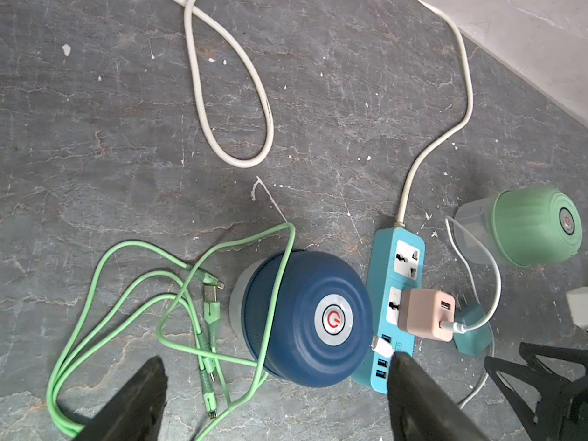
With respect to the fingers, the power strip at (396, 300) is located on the right.
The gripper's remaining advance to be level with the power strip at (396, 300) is 7.4 inches.
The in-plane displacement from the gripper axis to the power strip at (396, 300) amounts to 4.9 inches right and 5.9 inches down.
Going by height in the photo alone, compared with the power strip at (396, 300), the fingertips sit lower.
